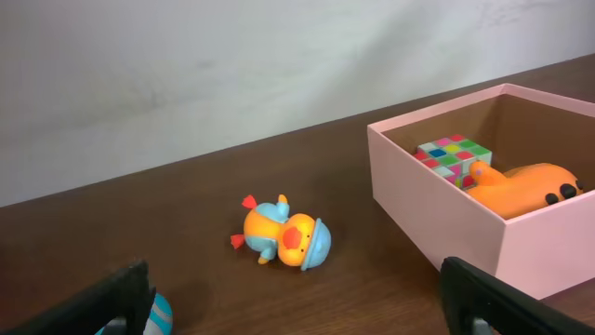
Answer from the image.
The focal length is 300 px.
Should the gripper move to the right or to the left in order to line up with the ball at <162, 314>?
Left
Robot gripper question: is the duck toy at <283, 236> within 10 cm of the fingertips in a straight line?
No
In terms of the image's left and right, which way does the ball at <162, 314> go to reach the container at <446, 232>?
Right
